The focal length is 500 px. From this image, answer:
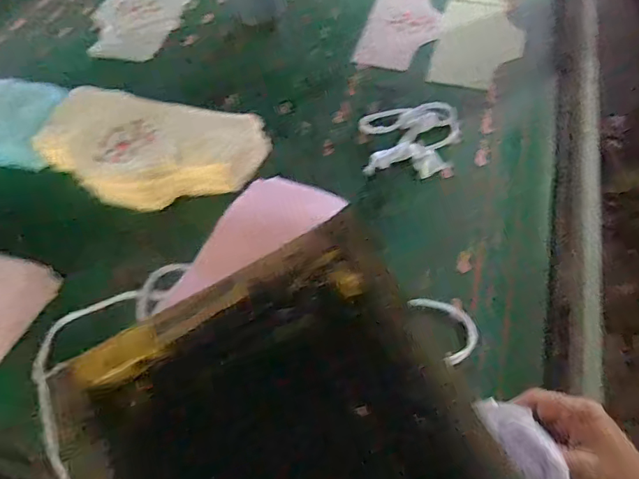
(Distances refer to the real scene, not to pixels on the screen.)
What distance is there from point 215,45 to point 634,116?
1577mm

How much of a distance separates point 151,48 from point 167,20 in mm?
97

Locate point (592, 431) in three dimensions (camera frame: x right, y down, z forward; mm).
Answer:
(225, 158, 387)

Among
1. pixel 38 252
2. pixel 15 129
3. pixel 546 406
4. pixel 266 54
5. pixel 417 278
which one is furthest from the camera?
pixel 266 54

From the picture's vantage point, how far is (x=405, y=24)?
1016 millimetres

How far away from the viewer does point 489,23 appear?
39.49 inches

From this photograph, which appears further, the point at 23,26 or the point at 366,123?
the point at 23,26

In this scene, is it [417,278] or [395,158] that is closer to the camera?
[417,278]

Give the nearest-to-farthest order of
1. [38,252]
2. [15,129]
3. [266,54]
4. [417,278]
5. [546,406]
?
[546,406] → [417,278] → [38,252] → [15,129] → [266,54]

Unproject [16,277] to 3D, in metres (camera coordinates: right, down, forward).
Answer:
(-0.396, 0.049, 0.744)

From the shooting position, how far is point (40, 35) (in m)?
1.113

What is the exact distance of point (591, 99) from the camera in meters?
0.830

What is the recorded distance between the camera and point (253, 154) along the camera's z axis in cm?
78.4

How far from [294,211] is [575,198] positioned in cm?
43.7

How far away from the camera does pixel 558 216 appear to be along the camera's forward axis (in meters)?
0.736

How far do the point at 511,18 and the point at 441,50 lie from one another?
0.209 metres

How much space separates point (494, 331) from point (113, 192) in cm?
56.7

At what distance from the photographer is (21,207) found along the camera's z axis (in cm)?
78.7

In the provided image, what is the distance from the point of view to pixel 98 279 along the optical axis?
30.06 inches

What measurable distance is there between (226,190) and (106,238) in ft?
0.597

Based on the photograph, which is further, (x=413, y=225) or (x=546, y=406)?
(x=413, y=225)

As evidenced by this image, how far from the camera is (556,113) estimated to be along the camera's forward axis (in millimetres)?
846

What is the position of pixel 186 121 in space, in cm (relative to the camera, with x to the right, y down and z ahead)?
(-19.4, -18.1, 78.9)
